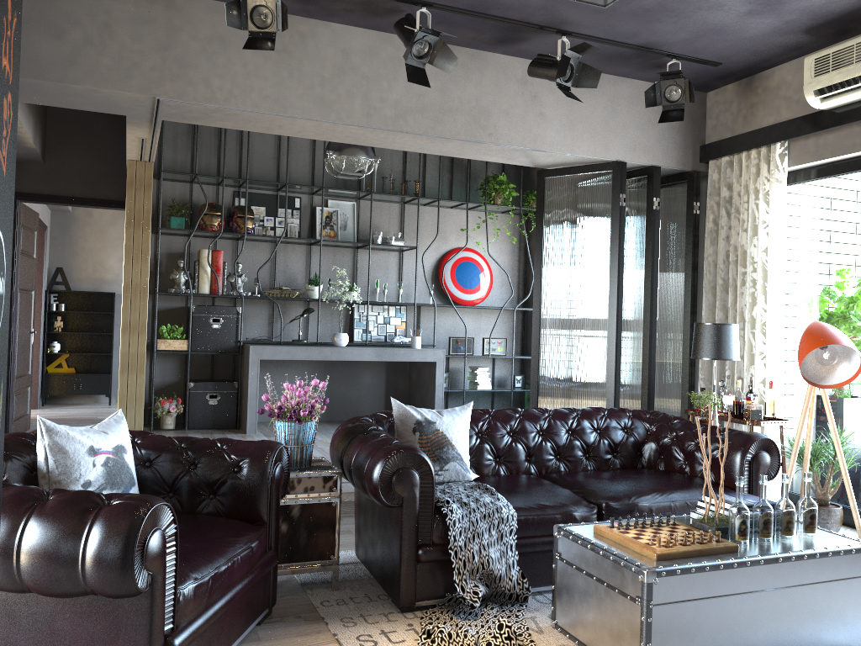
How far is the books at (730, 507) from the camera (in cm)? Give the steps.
Edges: (696, 509), (774, 507)
Physical size ≈ 37.2 cm
Size in pixels = √((774 - 696)² + (509 - 507)²) = 78 px
Focal length ≈ 750 px
Depth = focal length × physical size / size in pixels = 750 × 37.2 / 78 = 357.7 cm
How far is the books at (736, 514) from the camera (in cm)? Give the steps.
Edges: (691, 521), (774, 516)
Physical size ≈ 39.8 cm
Size in pixels = √((774 - 691)² + (521 - 516)²) = 83 px
Depth = focal length × physical size / size in pixels = 750 × 39.8 / 83 = 359.6 cm
